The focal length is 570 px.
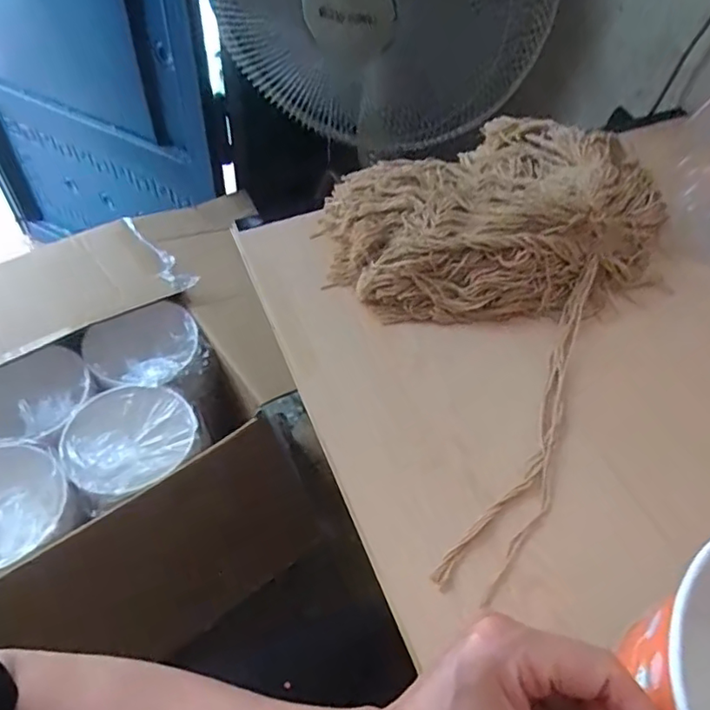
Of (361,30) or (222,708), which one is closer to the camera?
(222,708)

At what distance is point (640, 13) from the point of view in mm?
787

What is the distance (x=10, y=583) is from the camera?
2.049 feet

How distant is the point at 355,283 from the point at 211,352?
0.38 m

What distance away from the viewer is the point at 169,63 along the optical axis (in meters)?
1.01

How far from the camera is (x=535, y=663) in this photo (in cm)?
23.4

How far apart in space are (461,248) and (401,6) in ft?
1.18

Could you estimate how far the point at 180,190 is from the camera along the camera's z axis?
4.089 ft

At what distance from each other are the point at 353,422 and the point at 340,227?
0.698ft

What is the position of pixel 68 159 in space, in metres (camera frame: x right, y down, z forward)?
(-0.683, -0.465, 1.366)

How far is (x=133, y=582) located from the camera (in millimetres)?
698

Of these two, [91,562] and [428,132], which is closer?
[91,562]

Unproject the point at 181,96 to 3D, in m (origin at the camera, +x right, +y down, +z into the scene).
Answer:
(-0.316, -0.469, 1.048)

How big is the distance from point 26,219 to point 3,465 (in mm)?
1172

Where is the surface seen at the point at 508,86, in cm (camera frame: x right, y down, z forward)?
(19.9, -34.8, 75.1)

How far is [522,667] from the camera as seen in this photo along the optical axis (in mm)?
234

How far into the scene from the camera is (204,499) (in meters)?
0.73

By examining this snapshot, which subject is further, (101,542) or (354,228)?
(101,542)

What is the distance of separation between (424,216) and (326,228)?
4.43 inches

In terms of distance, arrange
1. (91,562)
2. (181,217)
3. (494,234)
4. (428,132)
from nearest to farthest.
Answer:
(494,234), (91,562), (428,132), (181,217)

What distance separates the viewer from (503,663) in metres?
0.23

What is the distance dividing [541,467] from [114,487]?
524mm

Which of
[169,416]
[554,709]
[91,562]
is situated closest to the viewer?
[554,709]
